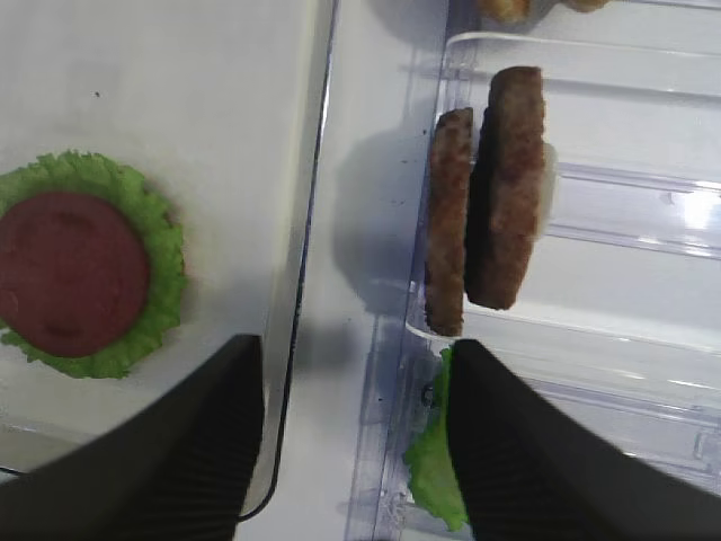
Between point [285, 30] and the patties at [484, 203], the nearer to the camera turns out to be the patties at [484, 203].
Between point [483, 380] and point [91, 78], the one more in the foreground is point [483, 380].
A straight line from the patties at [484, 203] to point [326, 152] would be 121 mm long.
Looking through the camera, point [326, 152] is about 278 mm away.
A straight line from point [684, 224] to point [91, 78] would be 302 mm long.
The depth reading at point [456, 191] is 176 mm.
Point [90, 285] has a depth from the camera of 271 mm.
